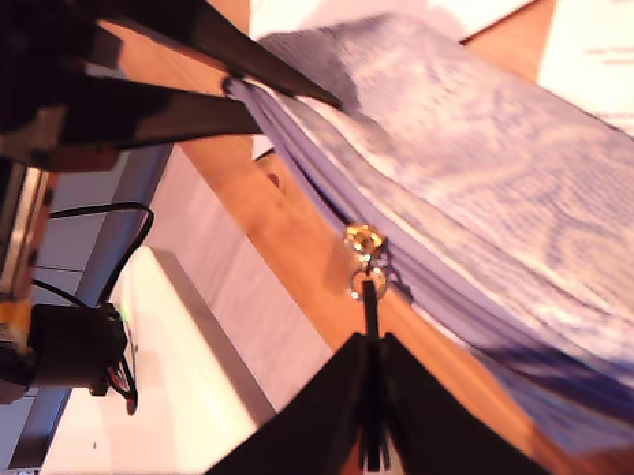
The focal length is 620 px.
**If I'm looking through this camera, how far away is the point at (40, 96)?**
approximately 17 centimetres

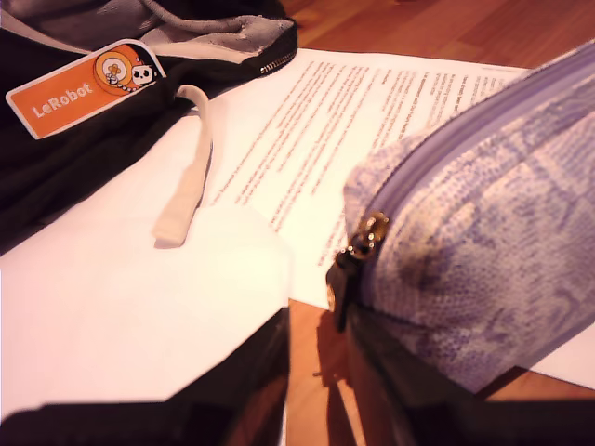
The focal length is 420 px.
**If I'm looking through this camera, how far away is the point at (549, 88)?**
approximately 12 centimetres

